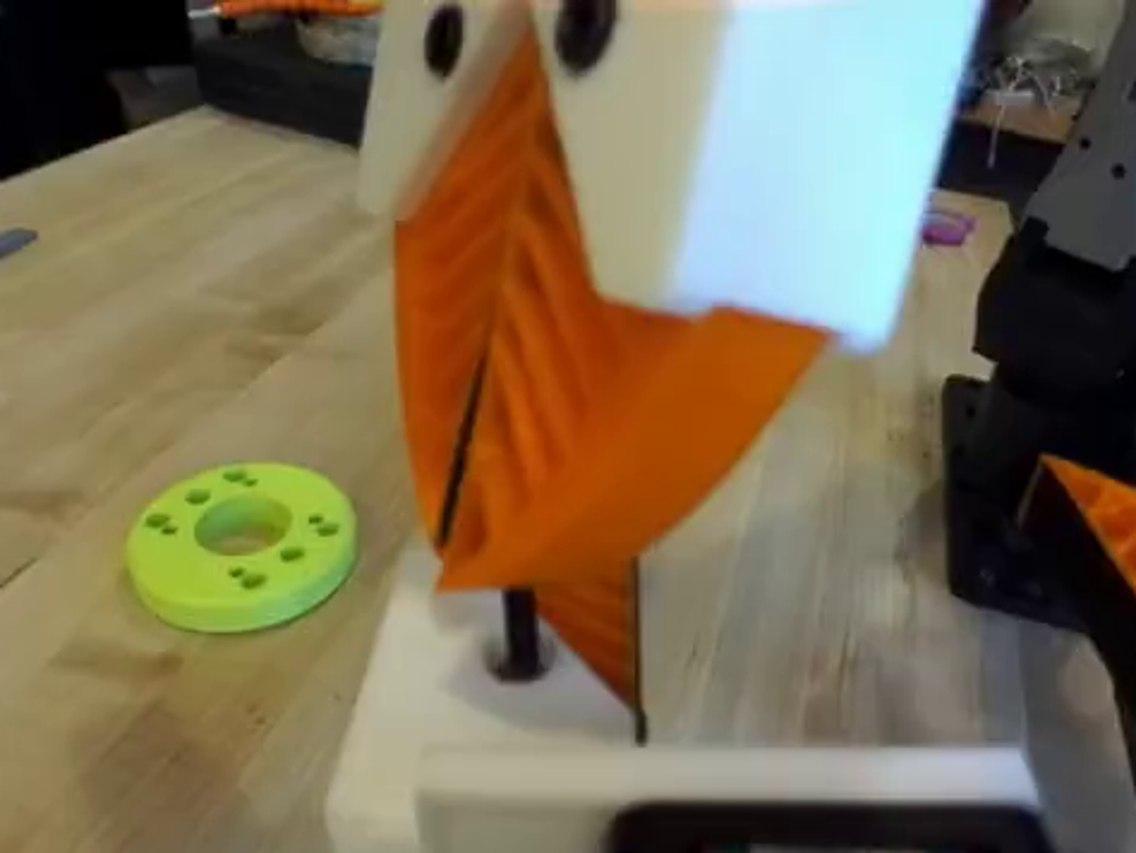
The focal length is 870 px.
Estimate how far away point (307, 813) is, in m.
0.292
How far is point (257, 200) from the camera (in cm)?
68.5
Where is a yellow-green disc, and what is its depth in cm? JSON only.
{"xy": [243, 540], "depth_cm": 38.5}
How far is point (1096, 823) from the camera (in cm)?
32.3
